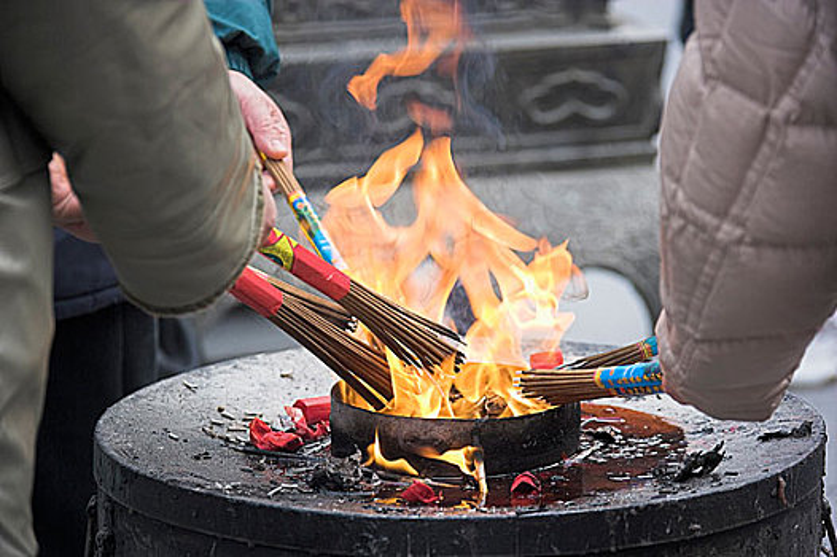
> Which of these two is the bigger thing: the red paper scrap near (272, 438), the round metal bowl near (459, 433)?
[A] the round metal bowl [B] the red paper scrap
[A]
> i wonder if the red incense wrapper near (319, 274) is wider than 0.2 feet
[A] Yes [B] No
[B]
